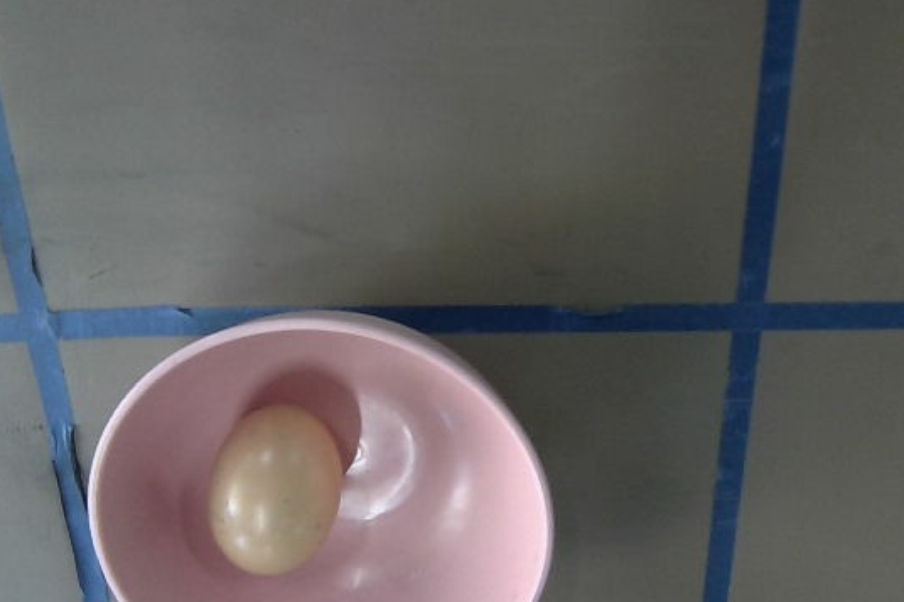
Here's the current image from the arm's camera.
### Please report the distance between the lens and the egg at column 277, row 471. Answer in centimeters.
24.8

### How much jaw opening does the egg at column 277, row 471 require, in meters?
0.043

